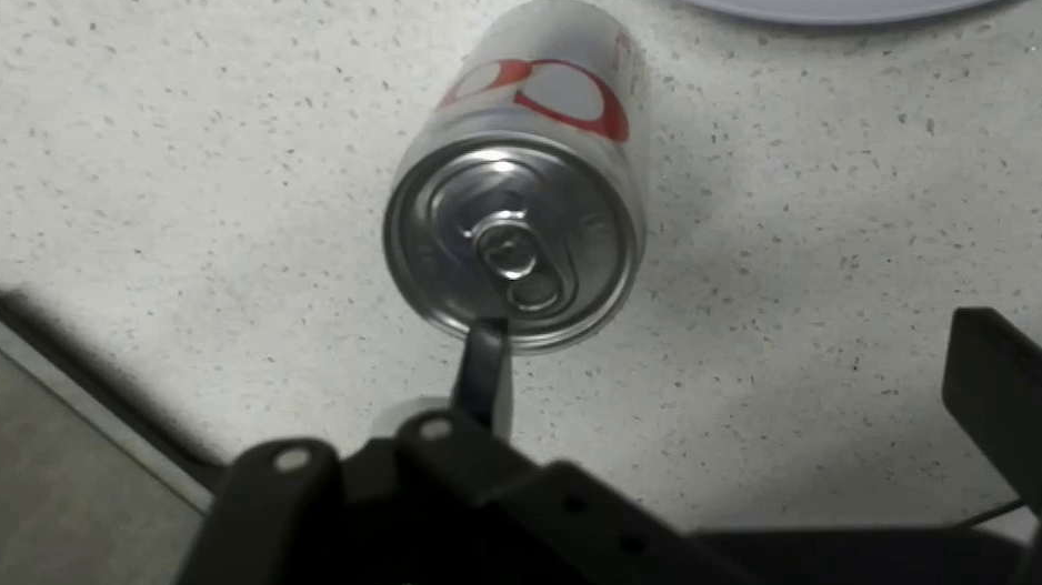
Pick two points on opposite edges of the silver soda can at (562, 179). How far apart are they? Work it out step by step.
True span ≈ 4.9 cm
Opposite edges: (413, 140), (645, 201)
Apparent span = √((645 - 413)² + (201 - 140)²) = 240 px
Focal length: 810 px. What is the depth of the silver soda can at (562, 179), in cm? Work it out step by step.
Distance = focal length × true span / apparent span = 810 × 4.9 / 240 = 16.5 cm
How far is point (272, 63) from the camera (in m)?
0.26
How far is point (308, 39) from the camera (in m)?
0.26
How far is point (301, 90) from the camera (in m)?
0.27
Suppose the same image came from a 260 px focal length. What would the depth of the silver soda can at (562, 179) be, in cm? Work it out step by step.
Distance = focal length × true span / apparent span = 260 × 4.9 / 240 = 5.3 cm
